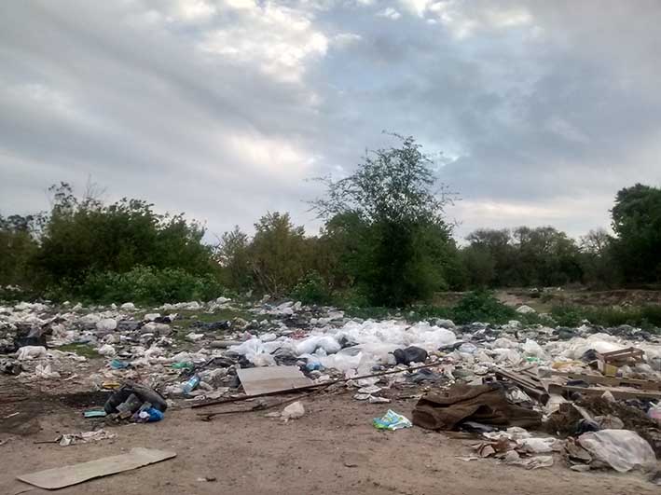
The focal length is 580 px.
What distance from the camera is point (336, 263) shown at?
19.1 metres

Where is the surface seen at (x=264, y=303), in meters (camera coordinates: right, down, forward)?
(-1.65, 1.40, 14.47)

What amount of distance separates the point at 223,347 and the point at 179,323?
9.24ft

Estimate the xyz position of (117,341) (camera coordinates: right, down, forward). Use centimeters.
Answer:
(-324, 143, 877)

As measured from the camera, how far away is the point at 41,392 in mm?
5902

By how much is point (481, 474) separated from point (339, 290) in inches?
550

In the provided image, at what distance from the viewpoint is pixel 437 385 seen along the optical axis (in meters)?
6.21

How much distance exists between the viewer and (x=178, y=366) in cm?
700

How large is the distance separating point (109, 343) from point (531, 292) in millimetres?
26403

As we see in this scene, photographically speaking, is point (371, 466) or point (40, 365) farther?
point (40, 365)

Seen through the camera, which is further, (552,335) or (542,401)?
(552,335)

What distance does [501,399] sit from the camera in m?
4.88

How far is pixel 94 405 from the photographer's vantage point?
554 cm

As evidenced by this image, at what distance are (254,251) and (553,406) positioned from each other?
52.6 ft

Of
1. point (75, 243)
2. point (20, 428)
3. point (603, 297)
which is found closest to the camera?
point (20, 428)

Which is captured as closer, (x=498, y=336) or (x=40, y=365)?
(x=40, y=365)

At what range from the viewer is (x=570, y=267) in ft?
122

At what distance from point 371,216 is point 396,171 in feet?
4.45

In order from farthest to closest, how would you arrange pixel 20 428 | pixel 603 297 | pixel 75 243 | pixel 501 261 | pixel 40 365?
pixel 501 261 > pixel 603 297 > pixel 75 243 > pixel 40 365 > pixel 20 428

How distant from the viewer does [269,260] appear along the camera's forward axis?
19.9 metres

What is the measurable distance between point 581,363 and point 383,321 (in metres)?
4.64

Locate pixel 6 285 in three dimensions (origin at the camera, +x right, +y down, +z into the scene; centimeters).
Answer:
(-1165, 138, 2084)

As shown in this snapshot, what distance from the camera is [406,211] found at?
49.3 ft
